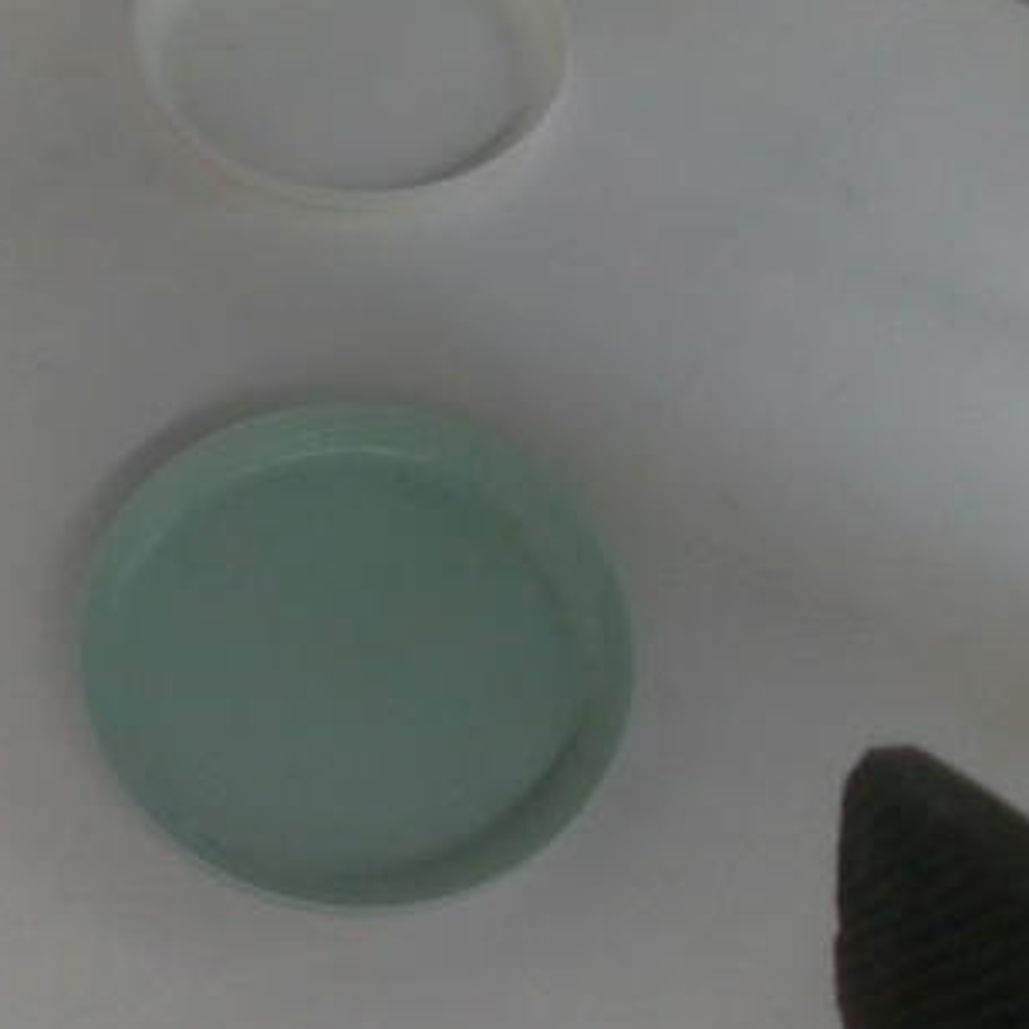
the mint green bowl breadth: 189 mm
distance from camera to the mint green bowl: 541 mm
